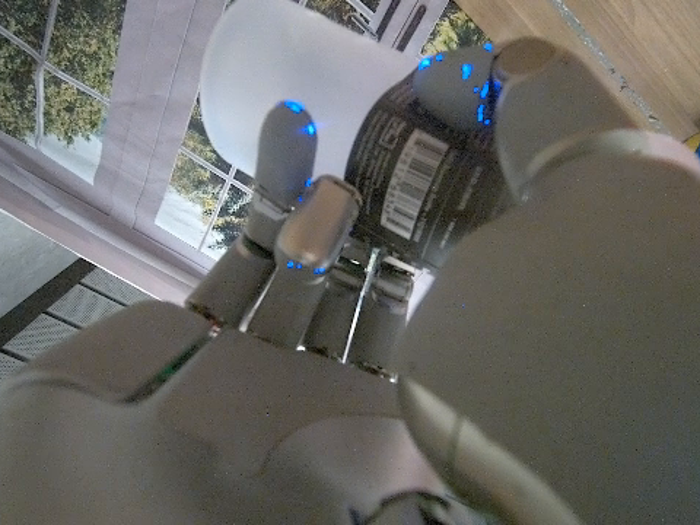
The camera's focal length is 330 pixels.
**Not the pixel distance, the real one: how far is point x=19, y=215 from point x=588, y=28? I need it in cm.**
About 115.5 cm apart.

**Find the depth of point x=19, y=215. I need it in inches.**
Approximately 31.2 in.

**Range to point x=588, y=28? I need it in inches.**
14.4 in, roughly.

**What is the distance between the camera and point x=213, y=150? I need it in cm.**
Close to 70.9 cm.

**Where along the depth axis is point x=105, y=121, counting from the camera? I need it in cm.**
Roughly 69.0 cm.

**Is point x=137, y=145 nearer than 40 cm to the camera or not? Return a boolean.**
False

